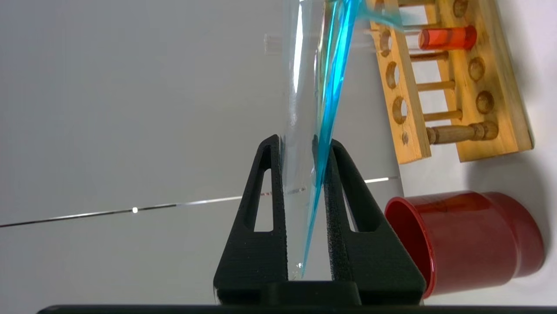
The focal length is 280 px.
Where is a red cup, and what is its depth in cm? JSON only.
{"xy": [468, 233], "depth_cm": 20.5}
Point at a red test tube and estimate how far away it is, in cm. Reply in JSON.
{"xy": [453, 38], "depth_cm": 23.0}
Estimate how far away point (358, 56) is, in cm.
45.7
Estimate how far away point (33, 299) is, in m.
0.40
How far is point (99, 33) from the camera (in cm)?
45.6
